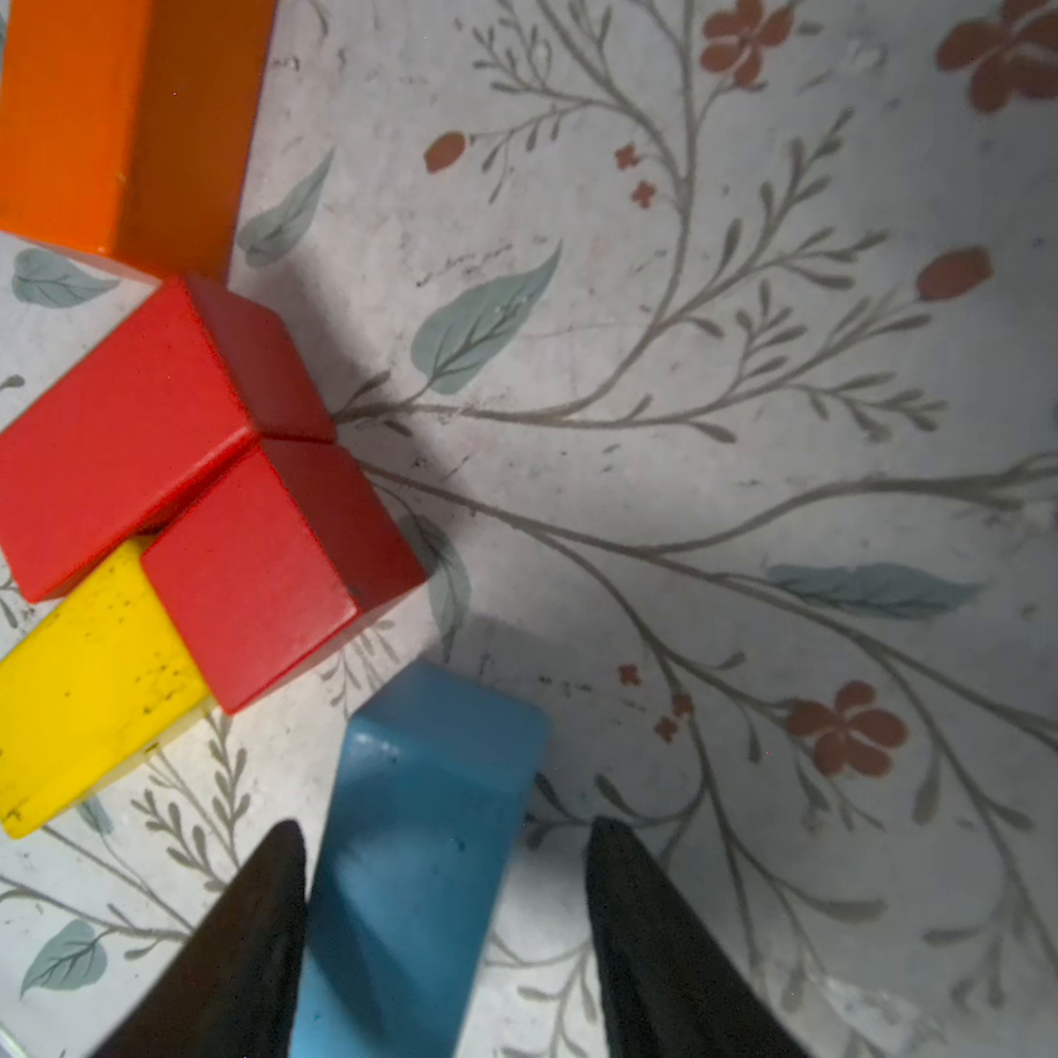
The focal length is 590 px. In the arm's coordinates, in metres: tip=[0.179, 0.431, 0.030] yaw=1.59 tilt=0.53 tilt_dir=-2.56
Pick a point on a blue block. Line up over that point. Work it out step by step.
Blue block: pixel (414, 852)
Where the gripper would land: (458, 856)
Error right in the image ≈ -0.004 m
Error up in the image ≈ 0.005 m
Image right, in the arm's axes = (cos(yaw), sin(yaw)) = (cos(1.59), sin(1.59)) = (-0.019, 1.000)
Image up, in the arm's axes = (-sin(yaw), cos(yaw)) = (-1.000, -0.019)
Move = error right · image right + error up · image up = -0.004 · (-0.019, 1.000) + 0.005 · (-1.000, -0.019) = (-0.005, -0.004) m
Goal = tip + move = (0.179, 0.431) + (-0.005, -0.004) = (0.174, 0.427) m
Length of the move = √((-0.005)² + (-0.004)²) = 0.006 m
Lined up already (within 0.02 m)? 0.006 < 0.02, so yes
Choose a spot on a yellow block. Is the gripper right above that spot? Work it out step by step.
Yellow block: pixel (75, 697)
Where the gripper would land: (458, 856)
Error right in the image ≈ -0.067 m
Error up in the image ≈ 0.020 m
Image right, in the arm's axes = (cos(yaw), sin(yaw)) = (cos(1.59), sin(1.59)) = (-0.019, 1.000)
Image up, in the arm's axes = (-sin(yaw), cos(yaw)) = (-1.000, -0.019)
Move = error right · image right + error up · image up = -0.067 · (-0.019, 1.000) + 0.020 · (-1.000, -0.019) = (-0.019, -0.067) m
Goal = tip + move = (0.179, 0.431) + (-0.019, -0.067) = (0.160, 0.364) m
Length of the move = √((-0.019)² + (-0.067)²) = 0.070 m
Lined up (within 0.02 m)? 0.070 ≥ 0.02, so no
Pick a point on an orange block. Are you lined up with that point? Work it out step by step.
Orange block: pixel (119, 120)
Where the gripper would land: (458, 856)
Error right in the image ≈ -0.052 m
Error up in the image ≈ 0.109 m
Image right, in the arm's axes = (cos(yaw), sin(yaw)) = (cos(1.59), sin(1.59)) = (-0.019, 1.000)
Image up, in the arm's axes = (-sin(yaw), cos(yaw)) = (-1.000, -0.019)
Move = error right · image right + error up · image up = -0.052 · (-0.019, 1.000) + 0.109 · (-1.000, -0.019) = (-0.108, -0.054) m
Goal = tip + move = (0.179, 0.431) + (-0.108, -0.054) = (0.071, 0.377) m
Length of the move = √((-0.108)² + (-0.054)²) = 0.121 m
Lined up (within 0.02 m)? 0.121 ≥ 0.02, so no
